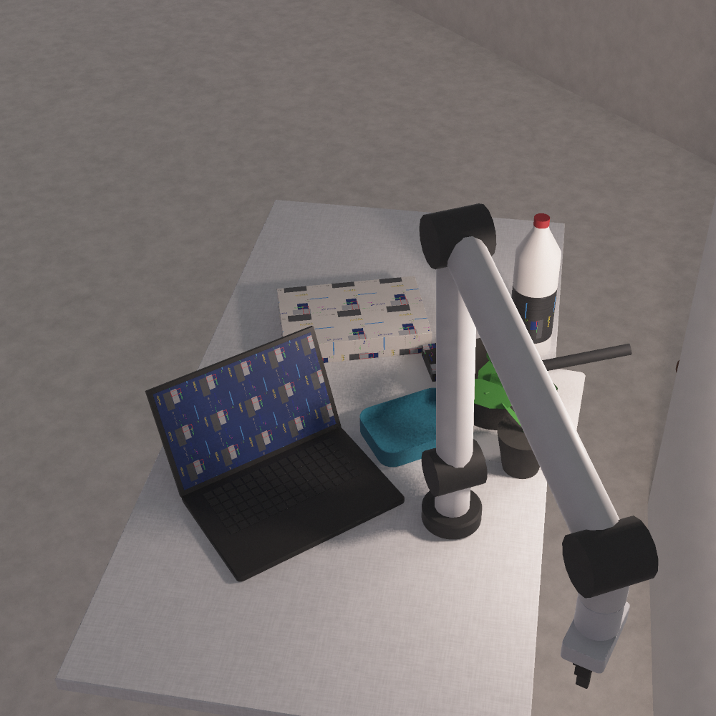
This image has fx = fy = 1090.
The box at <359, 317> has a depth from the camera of 7.4 ft.
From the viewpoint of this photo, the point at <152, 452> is 11.1 ft away.
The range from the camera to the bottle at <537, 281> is 6.9 ft.
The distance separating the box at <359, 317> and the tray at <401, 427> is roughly 1.0 ft.
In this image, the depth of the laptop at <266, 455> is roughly 6.5 ft.
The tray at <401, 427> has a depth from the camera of 6.8 ft.
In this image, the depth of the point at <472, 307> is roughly 4.9 ft.
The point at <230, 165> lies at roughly 15.6 ft from the camera.
